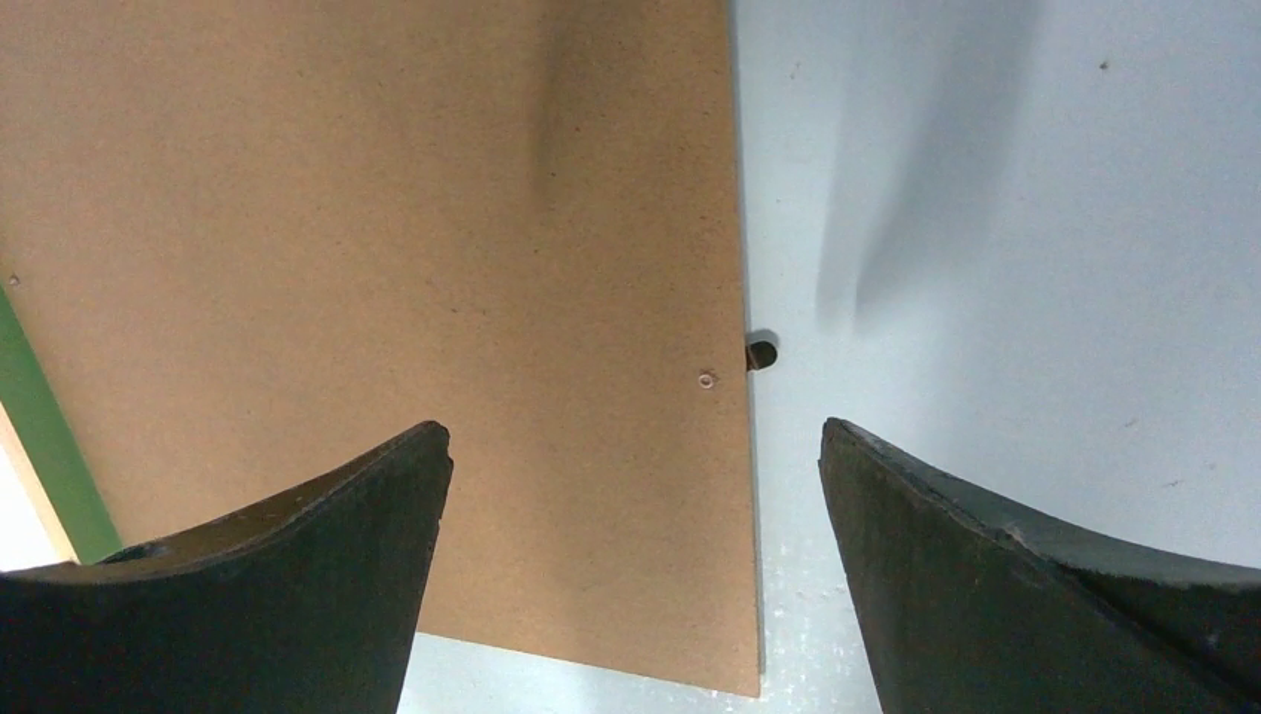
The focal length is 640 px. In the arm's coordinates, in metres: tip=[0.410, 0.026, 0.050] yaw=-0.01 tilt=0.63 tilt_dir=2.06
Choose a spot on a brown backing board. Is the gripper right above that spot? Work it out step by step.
Brown backing board: pixel (369, 208)
Where the gripper would land: (672, 385)
Gap right in the picture ~ -0.093 m
Gap up in the picture ~ 0.045 m
Picture right, in the arm's axes = (cos(yaw), sin(yaw)) = (cos(-0.01), sin(-0.01)) = (1.000, -0.010)
Picture up, in the arm's axes = (-sin(yaw), cos(yaw)) = (0.010, 1.000)
Move = gap right * picture right + gap up * picture up = -0.093 * (1.000, -0.010) + 0.045 * (0.010, 1.000) = (-0.093, 0.046) m
New position = tip + move = (0.410, 0.026) + (-0.093, 0.046) = (0.317, 0.072) m
Length of the move = sqrt((-0.093)**2 + 0.046**2) = 0.104 m
Lined up (within 0.02 m)? 0.104 >= 0.02, so no
